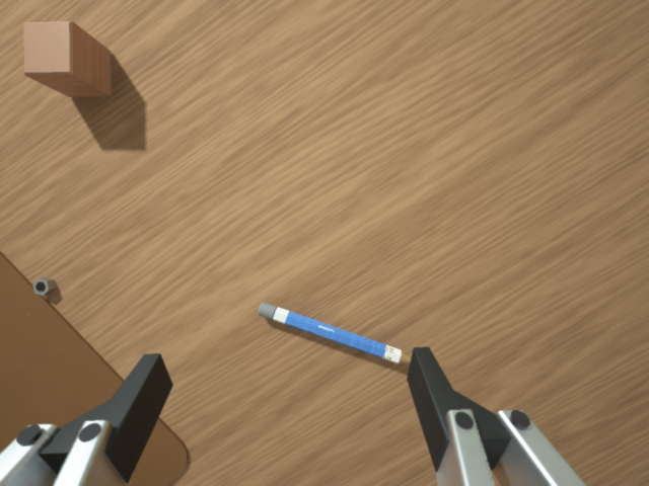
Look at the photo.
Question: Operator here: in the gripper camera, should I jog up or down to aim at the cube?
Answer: up

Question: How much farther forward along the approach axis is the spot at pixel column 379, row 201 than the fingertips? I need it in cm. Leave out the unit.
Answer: 14.5

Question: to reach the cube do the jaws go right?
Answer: No.

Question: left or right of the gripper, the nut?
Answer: left

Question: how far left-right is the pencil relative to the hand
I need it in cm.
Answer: right: 2.2

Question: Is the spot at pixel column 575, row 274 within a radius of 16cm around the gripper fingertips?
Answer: No.

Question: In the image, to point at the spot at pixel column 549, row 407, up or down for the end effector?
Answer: down

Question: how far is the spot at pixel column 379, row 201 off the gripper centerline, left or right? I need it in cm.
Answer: right: 6.0

